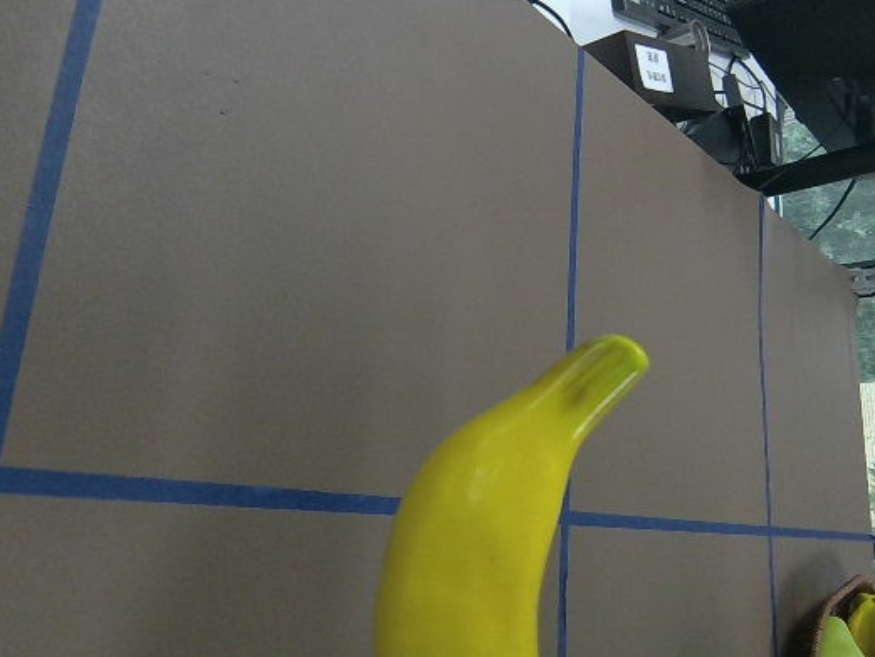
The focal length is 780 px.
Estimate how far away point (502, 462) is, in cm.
18.4
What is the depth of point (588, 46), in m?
0.88
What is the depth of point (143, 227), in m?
0.36
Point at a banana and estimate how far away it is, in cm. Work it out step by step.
Location: (481, 506)
Endpoints: (420, 471), (557, 522)
Size in pixels = sqrt((557 - 420)^2 + (522 - 471)^2) = 146 px
Actual size: about 3.6 cm
Depth = focal length * actual size / size in pixels = 780 * 3.6 / 146 = 19.2 cm
